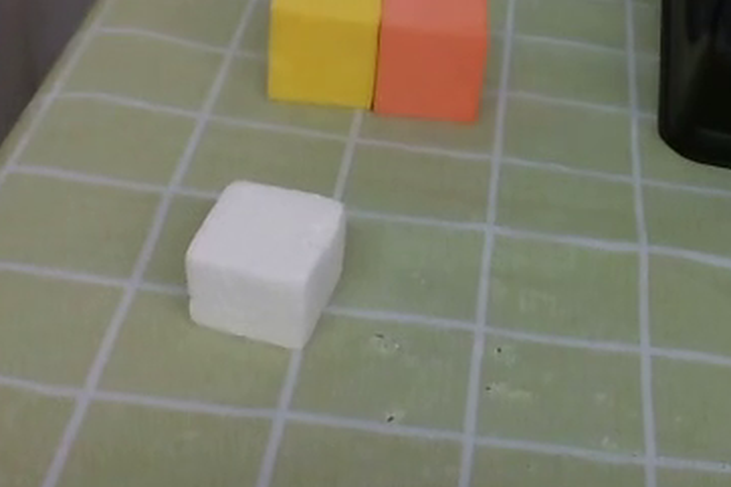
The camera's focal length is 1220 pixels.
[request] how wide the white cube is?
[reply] 0.043 m
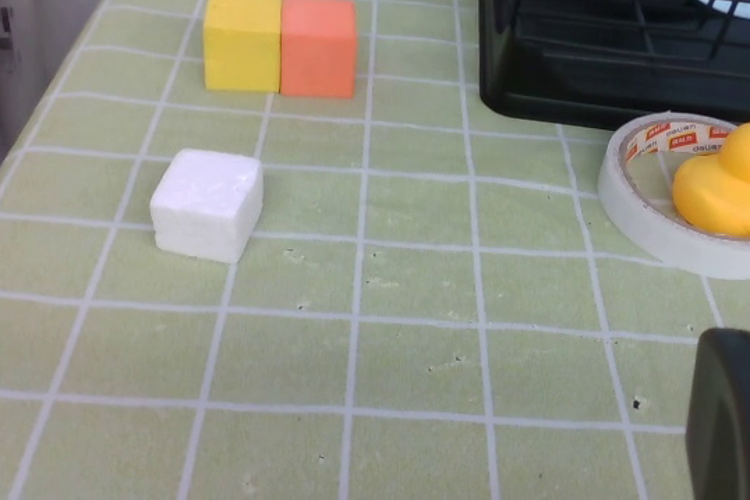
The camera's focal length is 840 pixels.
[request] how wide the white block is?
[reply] 0.042 m
